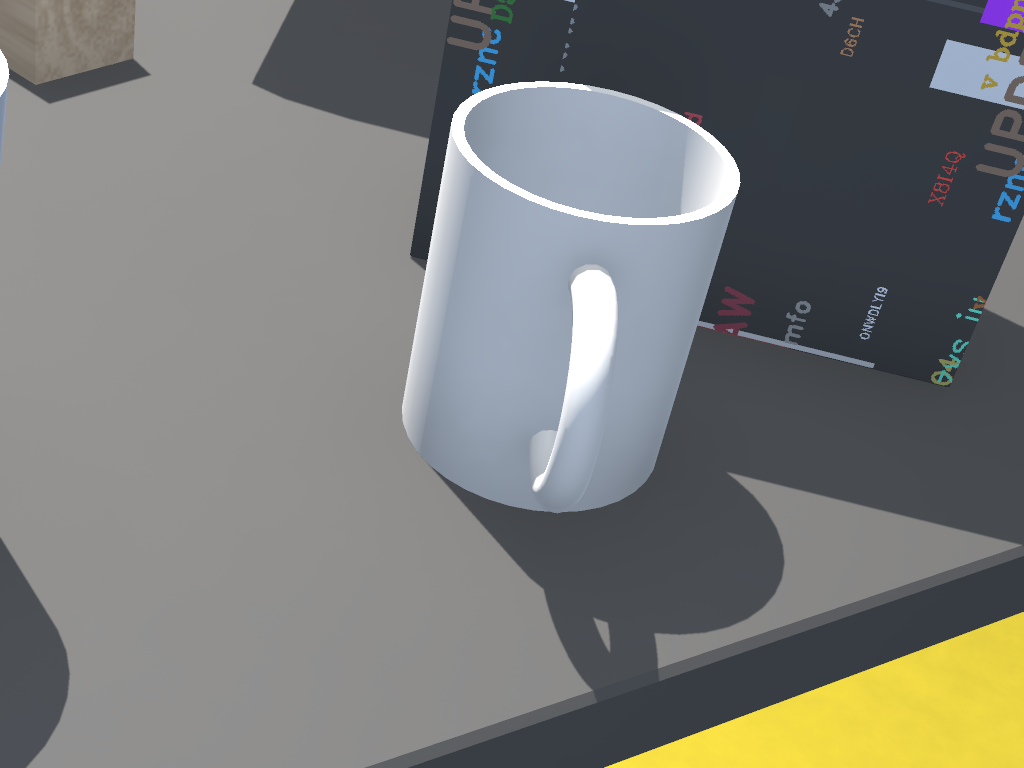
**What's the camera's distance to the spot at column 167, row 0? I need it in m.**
0.589 m

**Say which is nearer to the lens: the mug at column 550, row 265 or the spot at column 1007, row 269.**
The mug at column 550, row 265

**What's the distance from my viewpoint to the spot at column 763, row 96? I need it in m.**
0.420 m

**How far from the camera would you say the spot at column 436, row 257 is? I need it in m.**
0.367 m

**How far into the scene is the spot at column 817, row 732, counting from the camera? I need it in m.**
1.520 m

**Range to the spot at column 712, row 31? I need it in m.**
0.413 m

